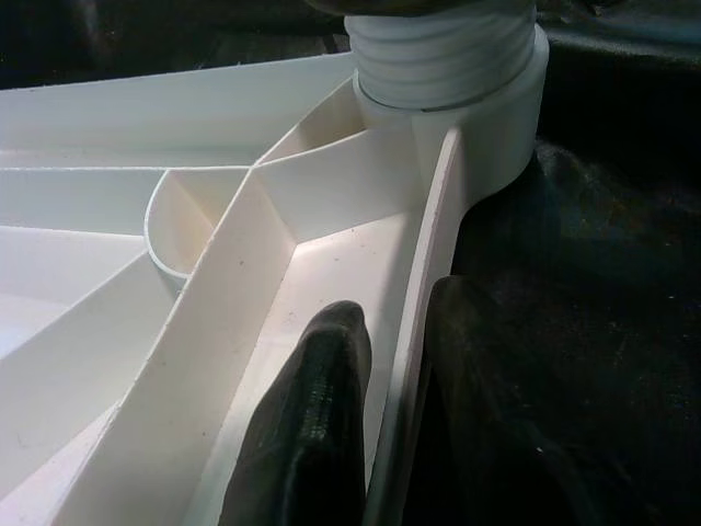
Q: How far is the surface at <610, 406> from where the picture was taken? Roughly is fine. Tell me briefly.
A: Approximately 96 millimetres.
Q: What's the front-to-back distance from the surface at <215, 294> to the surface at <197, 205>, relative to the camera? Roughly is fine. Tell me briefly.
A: 38 millimetres behind.
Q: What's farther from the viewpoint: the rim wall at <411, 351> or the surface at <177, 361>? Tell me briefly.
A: The surface at <177, 361> is further.
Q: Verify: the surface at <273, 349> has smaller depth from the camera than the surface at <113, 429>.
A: No.
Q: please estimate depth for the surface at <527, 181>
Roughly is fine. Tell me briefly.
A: The depth is 137 millimetres.
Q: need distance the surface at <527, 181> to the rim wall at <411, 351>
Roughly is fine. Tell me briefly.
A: Straight line: 82 millimetres.
